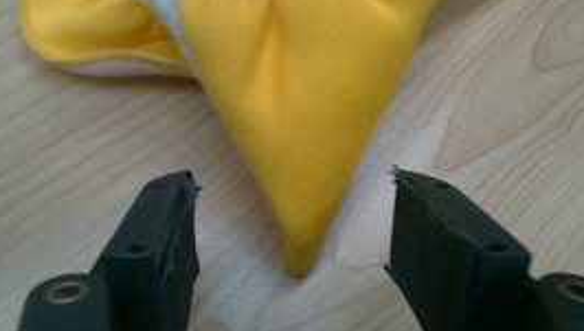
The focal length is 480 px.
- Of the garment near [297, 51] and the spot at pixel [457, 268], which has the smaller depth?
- the spot at pixel [457, 268]
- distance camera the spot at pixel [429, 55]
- 16.6 cm
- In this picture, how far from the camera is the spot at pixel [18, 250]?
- 11.7 cm
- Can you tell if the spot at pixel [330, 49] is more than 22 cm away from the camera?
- no
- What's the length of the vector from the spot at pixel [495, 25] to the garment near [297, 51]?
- 10.0 cm
